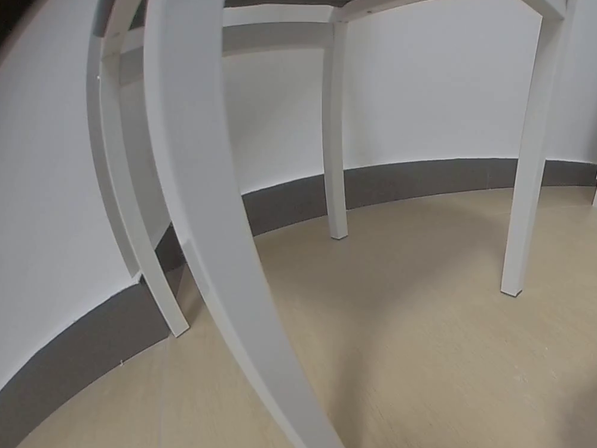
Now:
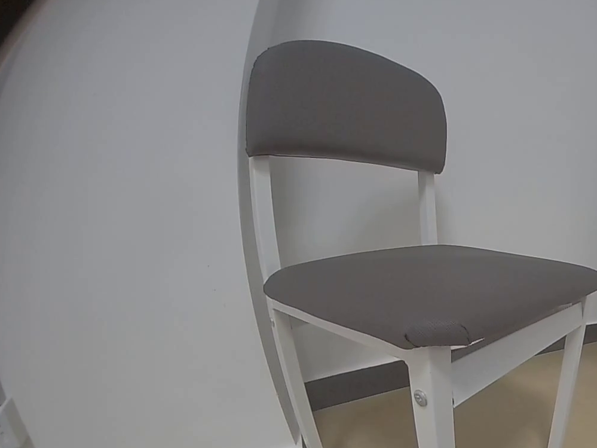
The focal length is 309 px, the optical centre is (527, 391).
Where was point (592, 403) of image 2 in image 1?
[567, 232]
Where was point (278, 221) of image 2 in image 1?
out of view
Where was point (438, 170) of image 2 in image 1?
out of view
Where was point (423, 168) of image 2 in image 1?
out of view
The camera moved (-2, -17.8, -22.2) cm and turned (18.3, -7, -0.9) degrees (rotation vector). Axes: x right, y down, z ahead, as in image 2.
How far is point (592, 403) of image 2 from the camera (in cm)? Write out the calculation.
In image 1: (567, 232)
Lens distortion: too large to triangulate
Depth by eye ≈ 95.2 cm
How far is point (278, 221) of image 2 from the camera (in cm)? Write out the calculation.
In image 1: out of view, so can't triangulate
Depth by eye ≈ 51.6 cm
